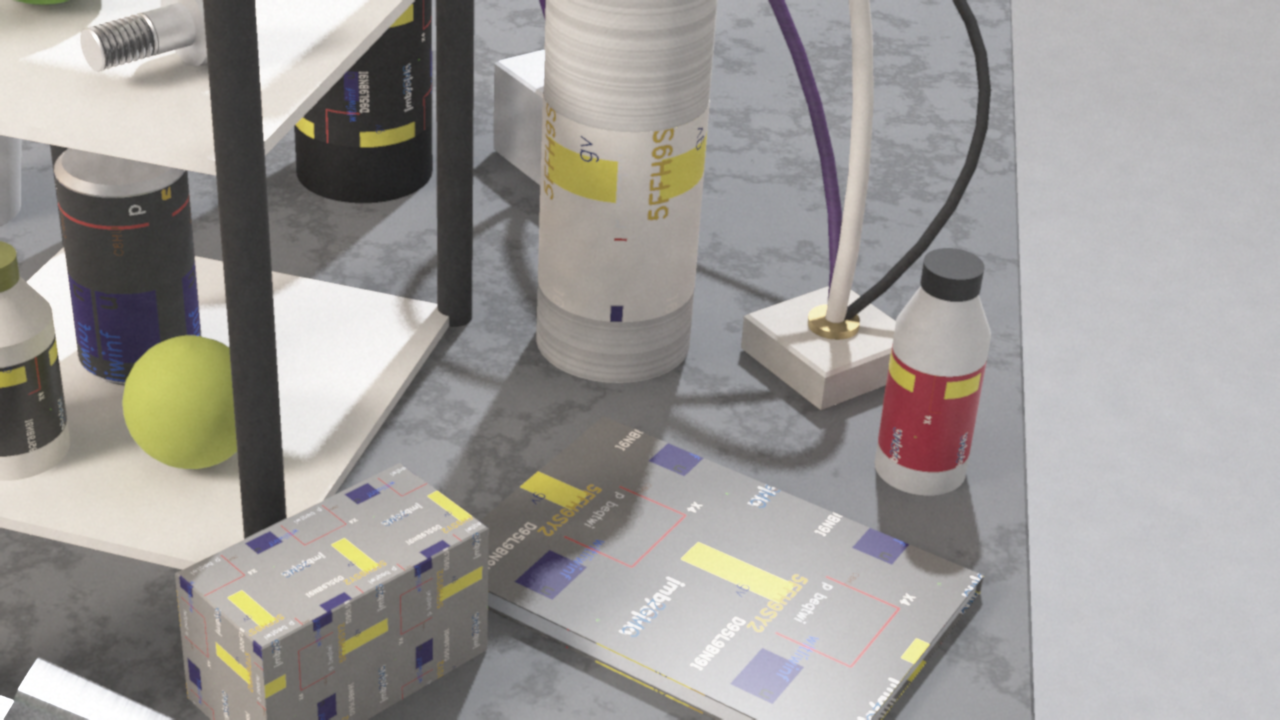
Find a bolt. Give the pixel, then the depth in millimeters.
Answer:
(148,36), 841 millimeters

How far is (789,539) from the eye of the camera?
95.4 centimetres

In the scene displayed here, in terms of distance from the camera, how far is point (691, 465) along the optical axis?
1.000 metres

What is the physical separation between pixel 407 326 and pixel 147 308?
6.07 inches

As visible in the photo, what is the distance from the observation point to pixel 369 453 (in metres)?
1.013

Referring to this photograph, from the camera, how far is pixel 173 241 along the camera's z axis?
100.3 cm

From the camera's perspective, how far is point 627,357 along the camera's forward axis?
1070mm

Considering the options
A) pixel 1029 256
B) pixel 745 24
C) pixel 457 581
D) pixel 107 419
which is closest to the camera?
pixel 457 581

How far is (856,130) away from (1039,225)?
2.142m

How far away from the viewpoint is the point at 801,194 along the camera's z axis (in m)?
1.270

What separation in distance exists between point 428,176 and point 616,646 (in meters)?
0.464

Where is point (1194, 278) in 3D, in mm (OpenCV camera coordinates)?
(856, -126, 3009)

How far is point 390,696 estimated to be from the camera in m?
0.856

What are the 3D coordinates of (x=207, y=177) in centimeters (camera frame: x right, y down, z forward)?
(-27.7, -11.7, 124.7)

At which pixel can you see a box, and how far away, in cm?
[337,606], 80.5 cm

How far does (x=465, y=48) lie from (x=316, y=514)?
0.291 m

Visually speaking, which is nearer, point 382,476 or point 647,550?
point 382,476

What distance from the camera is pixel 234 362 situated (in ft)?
2.755

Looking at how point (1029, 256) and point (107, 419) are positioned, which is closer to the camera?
point (107, 419)
